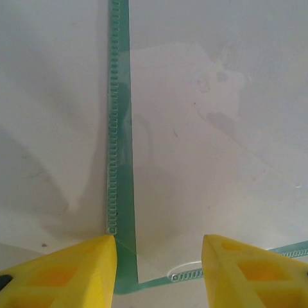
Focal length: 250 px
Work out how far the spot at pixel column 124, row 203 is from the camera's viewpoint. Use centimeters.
roughly 9.7 centimeters

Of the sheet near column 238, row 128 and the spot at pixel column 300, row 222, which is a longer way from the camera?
the spot at pixel column 300, row 222

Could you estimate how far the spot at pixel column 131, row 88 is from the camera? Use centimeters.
roughly 9.2 centimeters

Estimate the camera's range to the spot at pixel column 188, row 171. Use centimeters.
roughly 10.6 centimeters

